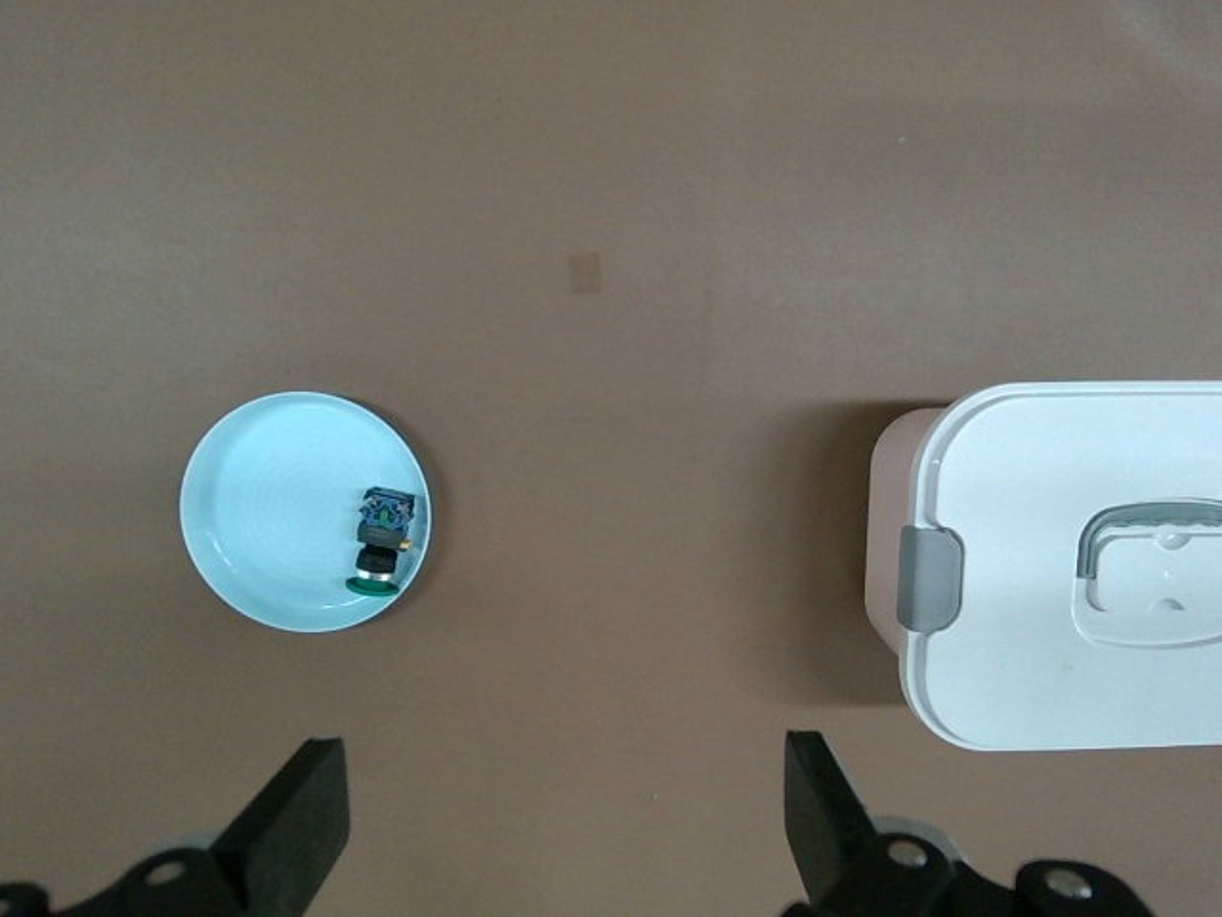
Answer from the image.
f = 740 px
**Does the light blue plate measure less than 30 centimetres from side to side? Yes or no?**
yes

**How far is the light blue plate from where the picture was taken?**
The camera is 56.7 centimetres from the light blue plate.

**What depth does the camera see the white lidded container at?**
Estimated at 45.8 centimetres.

**Camera distance of the blue-bodied switch?**
It's about 54.8 centimetres away.

